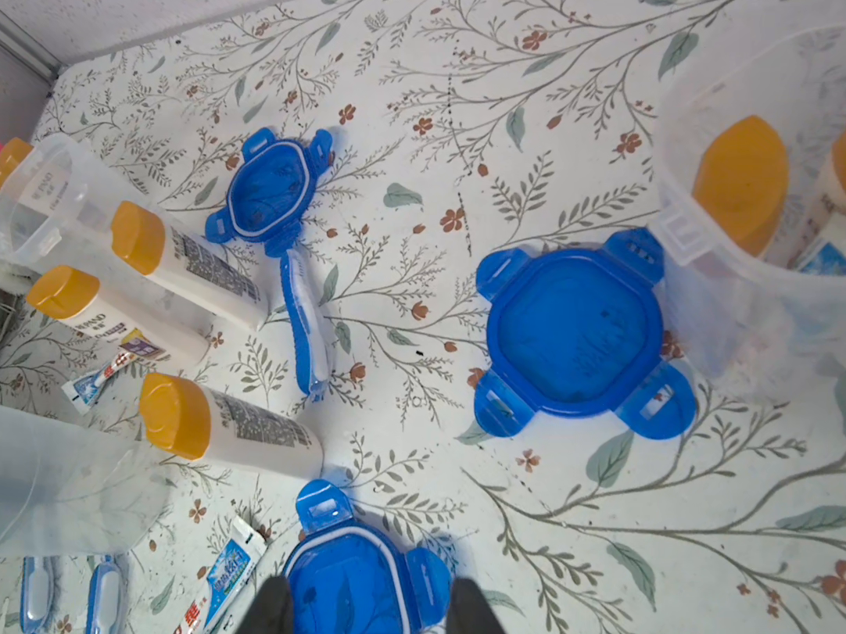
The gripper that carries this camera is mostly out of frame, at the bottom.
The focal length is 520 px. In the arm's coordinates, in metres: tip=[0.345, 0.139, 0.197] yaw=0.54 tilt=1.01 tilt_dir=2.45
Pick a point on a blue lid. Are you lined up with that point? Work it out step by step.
Blue lid: at (351, 625)
Where the gripper would land, going straight down: (557, 600)
Error right in the picture ≈ -0.109 m
Error up in the picture ≈ -0.013 m
Picture right, in the arm's axes = (cos(yaw), sin(yaw)) = (cos(0.54), sin(0.54)) = (0.858, 0.514)
Picture up, in the arm's axes = (-sin(yaw), cos(yaw)) = (-0.514, 0.858)
Move = error right * picture right + error up * picture up = -0.109 * (0.858, 0.514) + (-0.013) * (-0.514, 0.858) = (-0.087, -0.067) m
Goal = tip + move = (0.345, 0.139) + (-0.087, -0.067) = (0.258, 0.072) m
Distance to move = sqrt((-0.087)^2 + (-0.067)^2) = 0.110 m
Lined up (within 0.02 m)? 0.110 >= 0.02, so no
